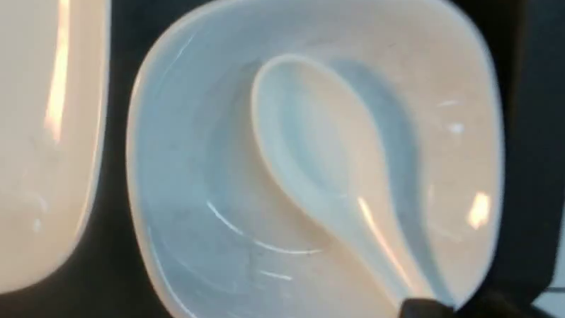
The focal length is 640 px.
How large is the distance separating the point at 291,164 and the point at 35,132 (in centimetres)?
9.6

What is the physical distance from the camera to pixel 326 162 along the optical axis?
25.0 cm

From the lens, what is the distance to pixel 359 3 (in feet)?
0.763

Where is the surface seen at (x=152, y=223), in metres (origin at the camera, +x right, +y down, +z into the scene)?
(-0.049, 0.024, 0.236)

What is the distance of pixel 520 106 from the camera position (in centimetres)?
26.1

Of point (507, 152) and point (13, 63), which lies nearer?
point (13, 63)

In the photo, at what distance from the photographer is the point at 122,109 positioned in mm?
237

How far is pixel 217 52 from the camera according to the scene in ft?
0.755

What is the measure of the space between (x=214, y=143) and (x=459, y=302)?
112 mm

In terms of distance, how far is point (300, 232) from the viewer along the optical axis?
0.253m

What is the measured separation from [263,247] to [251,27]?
0.276 feet

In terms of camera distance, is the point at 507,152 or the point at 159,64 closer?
the point at 159,64

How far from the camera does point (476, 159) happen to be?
0.254 m

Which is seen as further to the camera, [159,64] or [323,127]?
[323,127]

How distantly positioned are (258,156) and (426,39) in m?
0.075

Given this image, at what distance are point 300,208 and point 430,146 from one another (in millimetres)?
56

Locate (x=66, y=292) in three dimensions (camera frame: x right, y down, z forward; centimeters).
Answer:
(-8.4, 5.2, 24.2)

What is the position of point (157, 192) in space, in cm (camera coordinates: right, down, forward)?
(-4.7, 1.3, 23.7)

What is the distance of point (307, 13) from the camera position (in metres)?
0.232

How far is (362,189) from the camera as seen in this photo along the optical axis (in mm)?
253

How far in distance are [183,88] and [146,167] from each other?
0.106 feet
